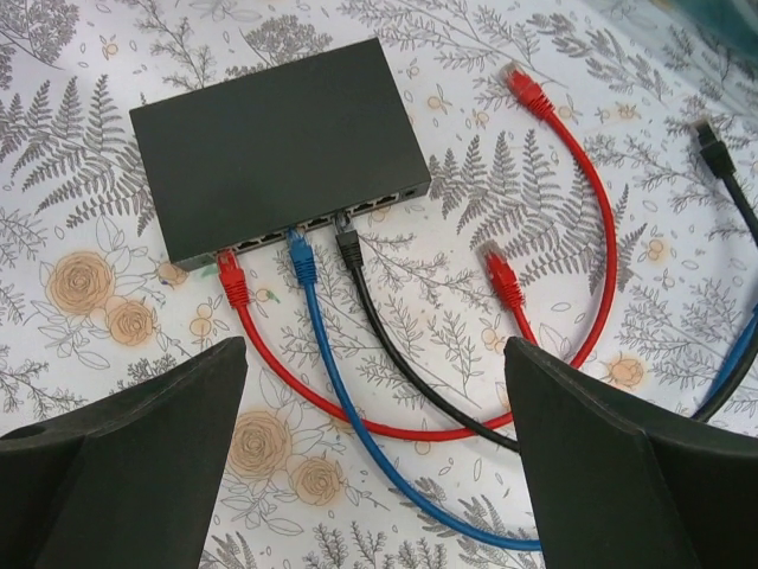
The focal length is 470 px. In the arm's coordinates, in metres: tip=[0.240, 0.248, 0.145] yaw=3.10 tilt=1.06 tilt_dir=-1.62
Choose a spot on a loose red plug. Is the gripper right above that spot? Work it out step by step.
Loose red plug: pixel (503, 279)
Where the gripper would land: (375, 362)
Gap right in the image ≈ 0.077 m
Gap up in the image ≈ 0.050 m
Image right, in the arm's axes = (cos(yaw), sin(yaw)) = (cos(3.10), sin(3.10)) = (-0.999, 0.042)
Image up, in the arm's axes = (-sin(yaw), cos(yaw)) = (-0.042, -0.999)
Move = gap right × image right + gap up × image up = 0.077 × (-0.999, 0.042) + 0.050 × (-0.042, -0.999) = (-0.079, -0.047) m
Goal = tip + move = (0.240, 0.248) + (-0.079, -0.047) = (0.161, 0.201) m
Distance to move = √((-0.079)² + (-0.047)²) = 0.092 m
Lined up (within 0.02 m)? 0.092 ≥ 0.02, so no
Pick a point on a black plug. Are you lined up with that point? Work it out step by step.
Black plug: pixel (347, 247)
Where the gripper would land: (375, 362)
Gap right in the image ≈ -0.017 m
Gap up in the image ≈ 0.067 m
Image right, in the arm's axes = (cos(yaw), sin(yaw)) = (cos(3.10), sin(3.10)) = (-0.999, 0.042)
Image up, in the arm's axes = (-sin(yaw), cos(yaw)) = (-0.042, -0.999)
Move = gap right × image right + gap up × image up = -0.017 × (-0.999, 0.042) + 0.067 × (-0.042, -0.999) = (0.014, -0.068) m
Goal = tip + move = (0.240, 0.248) + (0.014, -0.068) = (0.254, 0.180) m
Distance to move = √(0.014² + (-0.068)²) = 0.069 m
Lined up (within 0.02 m)? 0.069 ≥ 0.02, so no
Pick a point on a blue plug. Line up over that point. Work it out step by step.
Blue plug: pixel (302, 259)
Where the gripper would land: (375, 362)
Gap right in the image ≈ -0.043 m
Gap up in the image ≈ 0.059 m
Image right, in the arm's axes = (cos(yaw), sin(yaw)) = (cos(3.10), sin(3.10)) = (-0.999, 0.042)
Image up, in the arm's axes = (-sin(yaw), cos(yaw)) = (-0.042, -0.999)
Move = gap right × image right + gap up × image up = -0.043 × (-0.999, 0.042) + 0.059 × (-0.042, -0.999) = (0.040, -0.061) m
Goal = tip + move = (0.240, 0.248) + (0.040, -0.061) = (0.280, 0.187) m
Distance to move = √(0.040² + (-0.061)²) = 0.073 m
Lined up before the move (within 0.02 m)? 0.073 ≥ 0.02, so no
